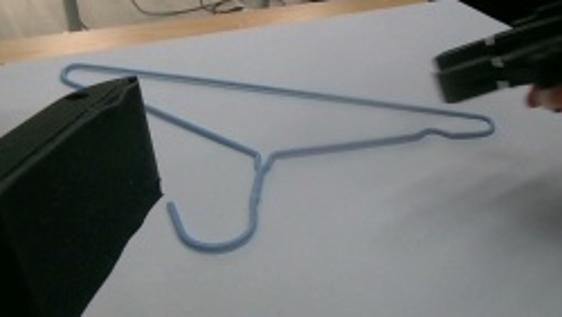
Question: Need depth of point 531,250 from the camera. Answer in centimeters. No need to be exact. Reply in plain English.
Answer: The range from the camera to point 531,250 is 31 cm.

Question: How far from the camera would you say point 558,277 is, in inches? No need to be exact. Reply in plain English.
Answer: Point 558,277 has a depth from the camera of 11 in.

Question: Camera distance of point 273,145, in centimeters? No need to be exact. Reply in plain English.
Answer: Point 273,145 lies at roughly 39 cm from the camera.

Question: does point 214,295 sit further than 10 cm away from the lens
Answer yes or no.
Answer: yes

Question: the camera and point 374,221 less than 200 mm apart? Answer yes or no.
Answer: no

